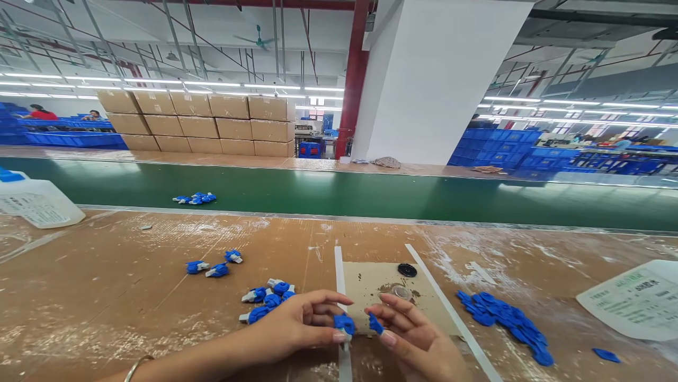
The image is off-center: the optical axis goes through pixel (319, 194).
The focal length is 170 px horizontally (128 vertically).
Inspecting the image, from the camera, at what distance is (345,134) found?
1832 mm

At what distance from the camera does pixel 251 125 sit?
4.757 feet

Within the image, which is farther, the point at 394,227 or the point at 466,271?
the point at 394,227

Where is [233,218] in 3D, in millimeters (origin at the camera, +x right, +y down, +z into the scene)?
(-259, 95, 509)

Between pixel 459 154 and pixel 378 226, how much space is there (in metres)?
2.02

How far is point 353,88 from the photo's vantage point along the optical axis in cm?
164.6

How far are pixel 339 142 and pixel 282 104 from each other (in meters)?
0.82

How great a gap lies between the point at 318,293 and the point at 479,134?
2.27 metres

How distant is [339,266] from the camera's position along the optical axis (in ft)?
1.15

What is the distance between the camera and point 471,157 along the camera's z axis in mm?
1726

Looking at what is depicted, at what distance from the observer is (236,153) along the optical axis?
1605mm

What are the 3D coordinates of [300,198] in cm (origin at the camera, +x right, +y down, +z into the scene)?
(-18.0, 4.6, 153.8)

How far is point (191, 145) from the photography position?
1.67 metres

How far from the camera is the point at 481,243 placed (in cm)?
44.9

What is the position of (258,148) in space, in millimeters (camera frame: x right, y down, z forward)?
(-569, -556, 1563)

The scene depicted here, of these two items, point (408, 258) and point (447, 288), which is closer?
point (447, 288)

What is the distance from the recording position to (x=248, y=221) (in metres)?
0.49

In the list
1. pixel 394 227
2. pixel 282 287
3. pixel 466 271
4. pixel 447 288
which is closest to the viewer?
pixel 282 287

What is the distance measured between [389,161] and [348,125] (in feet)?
2.81

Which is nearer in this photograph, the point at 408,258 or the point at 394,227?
the point at 408,258

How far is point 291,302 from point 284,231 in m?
0.26

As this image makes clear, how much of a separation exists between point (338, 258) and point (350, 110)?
1.93m

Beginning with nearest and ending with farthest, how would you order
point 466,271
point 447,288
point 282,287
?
point 282,287 < point 447,288 < point 466,271
